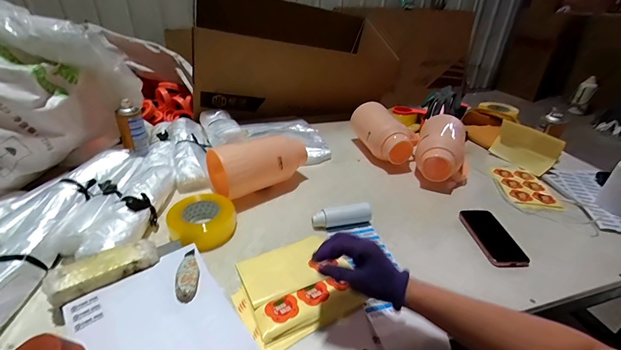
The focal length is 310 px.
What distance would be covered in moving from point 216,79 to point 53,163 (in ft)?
2.837

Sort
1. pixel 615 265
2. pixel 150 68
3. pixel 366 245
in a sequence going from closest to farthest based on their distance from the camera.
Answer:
pixel 366 245, pixel 615 265, pixel 150 68

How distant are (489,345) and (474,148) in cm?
82.1

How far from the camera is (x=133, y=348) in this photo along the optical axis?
43.3cm

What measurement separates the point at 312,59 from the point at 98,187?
0.910 meters

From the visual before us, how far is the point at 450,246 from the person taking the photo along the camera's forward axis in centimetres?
67.8

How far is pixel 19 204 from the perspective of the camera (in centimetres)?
65.7

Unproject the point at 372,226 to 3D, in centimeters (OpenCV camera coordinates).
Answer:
(14.4, 12.0, 71.3)

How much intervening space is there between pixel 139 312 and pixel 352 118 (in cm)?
87.1

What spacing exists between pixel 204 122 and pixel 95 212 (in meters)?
0.513

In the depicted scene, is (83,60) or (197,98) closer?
(83,60)

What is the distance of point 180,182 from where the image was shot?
786 mm

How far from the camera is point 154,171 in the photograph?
771 mm

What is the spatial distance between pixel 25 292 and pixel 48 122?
0.410 m

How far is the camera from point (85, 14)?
2.197m

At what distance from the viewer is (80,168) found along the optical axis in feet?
2.483

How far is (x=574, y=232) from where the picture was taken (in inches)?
27.66

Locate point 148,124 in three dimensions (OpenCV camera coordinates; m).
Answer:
(-0.698, -0.219, 1.317)

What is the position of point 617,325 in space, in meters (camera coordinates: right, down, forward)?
(0.973, 0.476, 0.969)

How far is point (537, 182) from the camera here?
0.878 metres

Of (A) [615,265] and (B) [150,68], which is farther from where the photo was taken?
(B) [150,68]

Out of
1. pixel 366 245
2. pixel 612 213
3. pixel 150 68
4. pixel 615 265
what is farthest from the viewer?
pixel 150 68
